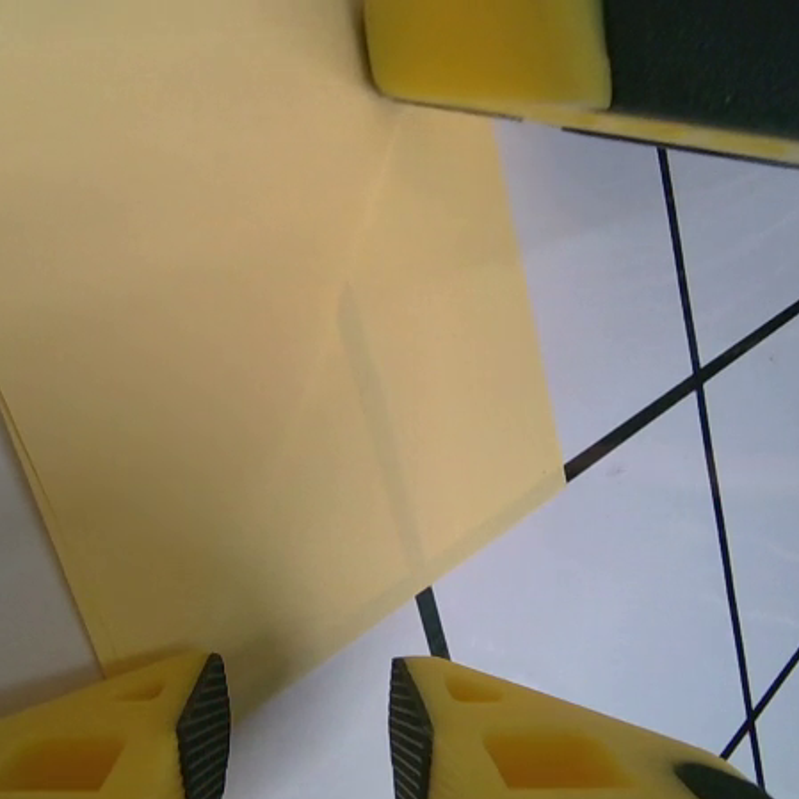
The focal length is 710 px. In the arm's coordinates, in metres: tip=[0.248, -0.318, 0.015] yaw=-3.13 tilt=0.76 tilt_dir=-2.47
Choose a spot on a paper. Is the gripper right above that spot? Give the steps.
Paper: pixel (237, 274)
Spot straight below the gripper: (268, 668)
Offset right in the image ~ -0.005 m
Offset up in the image ~ 0.055 m
Image right, in the arm's axes = (cos(yaw), sin(yaw)) = (cos(-3.13), sin(-3.13)) = (-1.000, -0.012)
Image up, in the arm's axes = (-sin(yaw), cos(yaw)) = (0.012, -1.000)
Move = offset right * image right + offset up * image up = -0.005 * (-1.000, -0.012) + 0.055 * (0.012, -1.000) = (0.006, -0.055) m
Target = tip + move = (0.248, -0.318) + (0.006, -0.055) = (0.254, -0.373) m
Length of the move = sqrt(0.006**2 + (-0.055)**2) = 0.055 m
Lined up (within 0.02 m)? 0.055 >= 0.02, so no
